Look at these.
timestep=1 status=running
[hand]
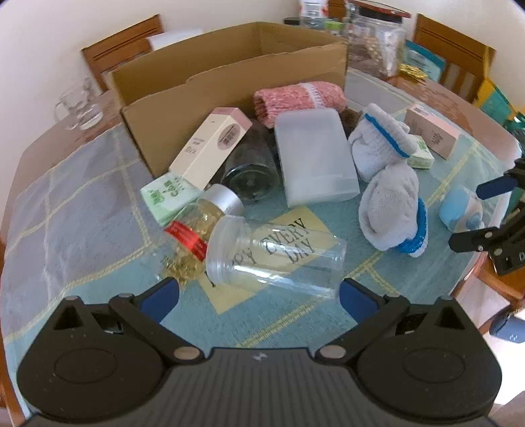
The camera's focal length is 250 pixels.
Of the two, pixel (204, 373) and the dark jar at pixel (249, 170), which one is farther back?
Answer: The dark jar at pixel (249, 170)
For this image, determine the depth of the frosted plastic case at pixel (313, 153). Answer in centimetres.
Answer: 20.1 cm
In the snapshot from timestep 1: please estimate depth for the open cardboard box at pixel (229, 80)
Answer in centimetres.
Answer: 21.6 cm
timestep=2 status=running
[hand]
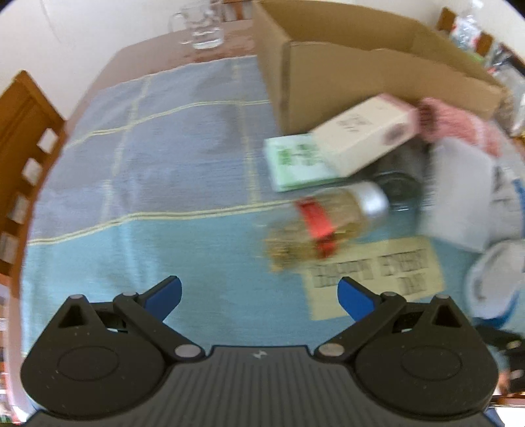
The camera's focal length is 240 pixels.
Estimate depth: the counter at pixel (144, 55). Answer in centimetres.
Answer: 40.3 cm
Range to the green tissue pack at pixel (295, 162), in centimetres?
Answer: 19.5 cm
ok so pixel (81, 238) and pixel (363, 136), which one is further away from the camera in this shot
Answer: Pixel (81, 238)
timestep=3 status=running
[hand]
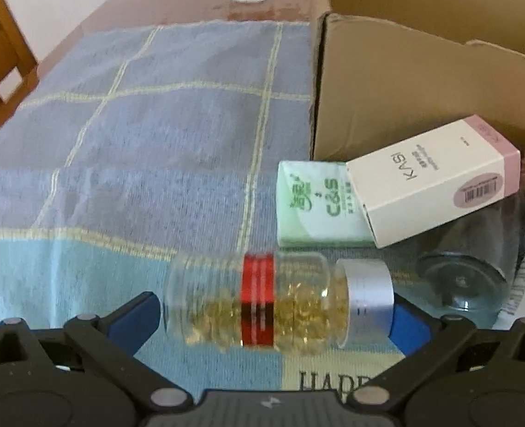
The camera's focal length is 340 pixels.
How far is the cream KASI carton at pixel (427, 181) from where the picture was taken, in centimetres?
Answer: 13.4 cm
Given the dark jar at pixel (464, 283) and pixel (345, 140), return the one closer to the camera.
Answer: The dark jar at pixel (464, 283)
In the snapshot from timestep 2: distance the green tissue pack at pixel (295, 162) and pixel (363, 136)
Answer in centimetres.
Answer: 6.1 cm
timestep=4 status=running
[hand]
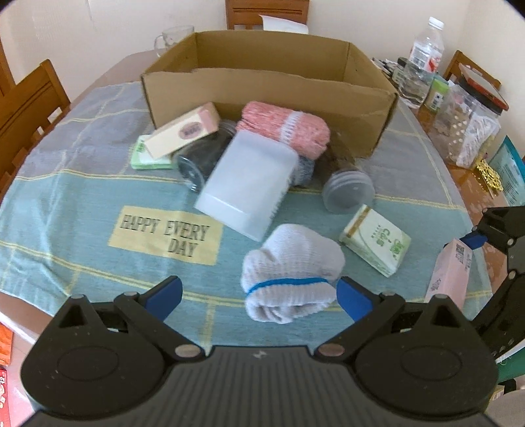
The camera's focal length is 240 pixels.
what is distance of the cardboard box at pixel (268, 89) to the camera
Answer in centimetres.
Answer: 22.7 cm
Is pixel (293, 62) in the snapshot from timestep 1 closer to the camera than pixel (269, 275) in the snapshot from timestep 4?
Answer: No
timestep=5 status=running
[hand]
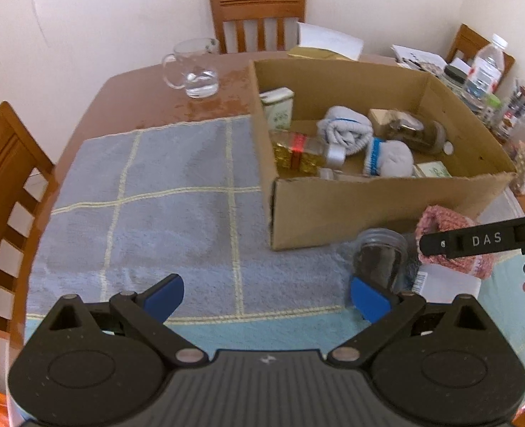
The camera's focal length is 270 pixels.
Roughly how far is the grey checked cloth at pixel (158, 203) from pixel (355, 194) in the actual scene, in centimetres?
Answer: 22.1 cm
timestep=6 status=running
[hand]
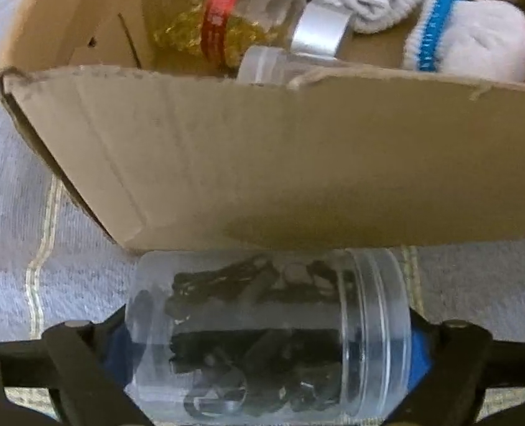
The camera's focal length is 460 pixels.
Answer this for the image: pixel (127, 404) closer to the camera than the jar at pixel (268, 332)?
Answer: Yes
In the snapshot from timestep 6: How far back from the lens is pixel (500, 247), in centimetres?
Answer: 16.0 cm
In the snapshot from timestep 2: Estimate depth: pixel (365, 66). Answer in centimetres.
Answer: 15.0 cm
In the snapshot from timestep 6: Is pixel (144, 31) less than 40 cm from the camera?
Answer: Yes
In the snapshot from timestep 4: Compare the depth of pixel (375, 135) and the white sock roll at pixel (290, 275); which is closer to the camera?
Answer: The white sock roll at pixel (290, 275)
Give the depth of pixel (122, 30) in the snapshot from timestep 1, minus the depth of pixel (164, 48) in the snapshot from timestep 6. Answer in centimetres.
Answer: 54.9 cm
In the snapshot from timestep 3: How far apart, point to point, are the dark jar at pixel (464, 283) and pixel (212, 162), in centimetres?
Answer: 16.5 cm
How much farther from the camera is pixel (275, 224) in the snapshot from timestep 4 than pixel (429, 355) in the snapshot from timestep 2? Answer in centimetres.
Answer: 19.1 cm
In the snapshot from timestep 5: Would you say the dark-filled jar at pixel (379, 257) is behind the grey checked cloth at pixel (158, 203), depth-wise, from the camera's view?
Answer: No
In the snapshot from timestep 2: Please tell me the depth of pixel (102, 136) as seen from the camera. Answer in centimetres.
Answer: 26.1 cm
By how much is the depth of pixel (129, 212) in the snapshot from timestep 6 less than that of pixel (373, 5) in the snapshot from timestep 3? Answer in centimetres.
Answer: 16.5 cm
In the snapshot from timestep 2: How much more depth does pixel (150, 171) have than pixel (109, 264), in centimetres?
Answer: 4.5 cm
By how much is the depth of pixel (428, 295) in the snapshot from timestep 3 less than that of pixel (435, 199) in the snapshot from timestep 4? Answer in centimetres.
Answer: 9.9 cm
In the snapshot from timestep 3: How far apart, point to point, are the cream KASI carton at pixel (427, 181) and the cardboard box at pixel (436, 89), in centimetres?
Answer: 5.2 cm
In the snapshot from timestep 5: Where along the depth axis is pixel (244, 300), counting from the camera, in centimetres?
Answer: 23.7 cm
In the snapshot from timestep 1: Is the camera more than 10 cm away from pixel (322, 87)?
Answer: Yes
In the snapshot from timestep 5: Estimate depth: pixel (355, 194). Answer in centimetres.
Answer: 19.1 cm
